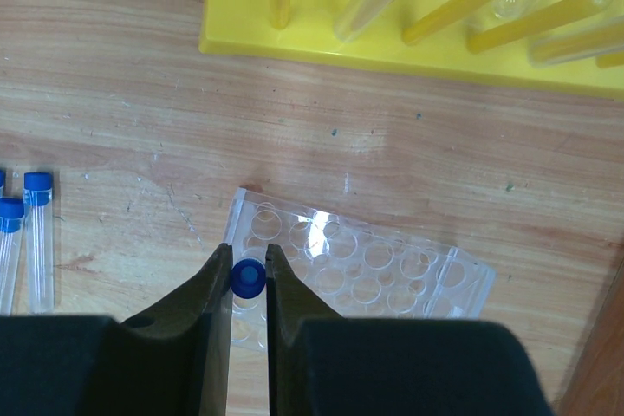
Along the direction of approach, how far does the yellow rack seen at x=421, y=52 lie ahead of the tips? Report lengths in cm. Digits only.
9.1
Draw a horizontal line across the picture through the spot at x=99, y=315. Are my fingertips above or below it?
above
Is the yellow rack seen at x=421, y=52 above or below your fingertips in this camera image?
above
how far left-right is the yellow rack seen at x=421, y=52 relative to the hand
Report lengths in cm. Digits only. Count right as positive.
+8.1
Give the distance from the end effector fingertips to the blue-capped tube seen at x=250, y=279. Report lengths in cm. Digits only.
2.2
